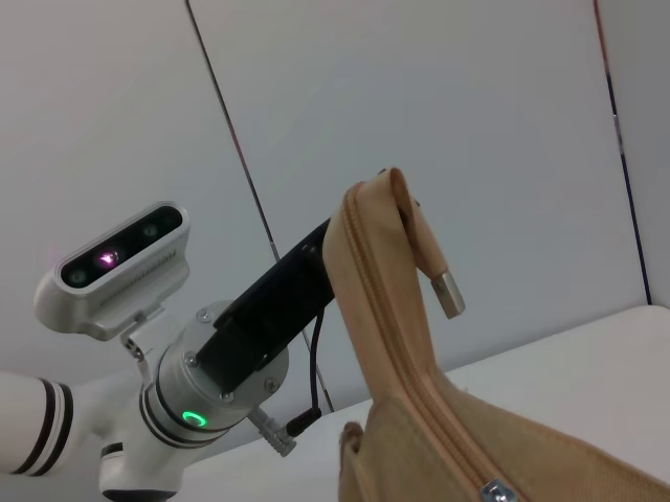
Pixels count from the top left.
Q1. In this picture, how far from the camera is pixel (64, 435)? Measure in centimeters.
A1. 36.1 cm

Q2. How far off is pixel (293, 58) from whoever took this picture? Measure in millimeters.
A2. 629 mm

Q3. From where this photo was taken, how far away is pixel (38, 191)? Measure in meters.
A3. 0.639 m

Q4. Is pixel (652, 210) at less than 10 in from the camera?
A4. no

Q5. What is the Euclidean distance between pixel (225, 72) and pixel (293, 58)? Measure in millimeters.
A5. 68 mm

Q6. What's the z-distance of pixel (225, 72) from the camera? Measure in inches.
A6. 24.6 in

